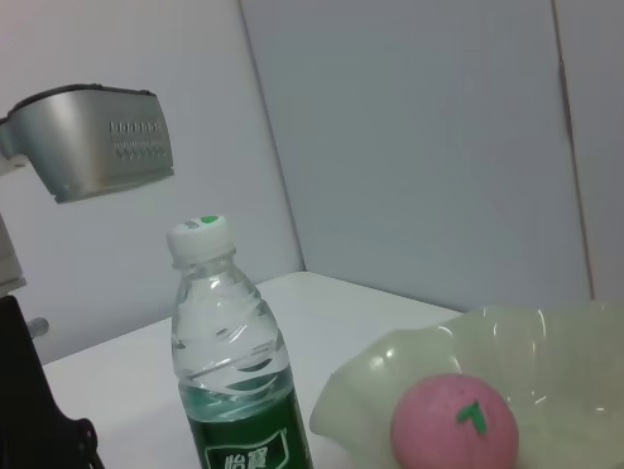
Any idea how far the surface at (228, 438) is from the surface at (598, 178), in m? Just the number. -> 0.301
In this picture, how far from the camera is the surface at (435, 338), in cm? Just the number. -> 50.9
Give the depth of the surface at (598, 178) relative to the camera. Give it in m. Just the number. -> 0.519
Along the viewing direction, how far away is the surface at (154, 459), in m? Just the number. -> 0.530
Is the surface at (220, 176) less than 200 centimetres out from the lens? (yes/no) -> yes
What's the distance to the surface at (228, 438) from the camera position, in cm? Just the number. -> 38.7
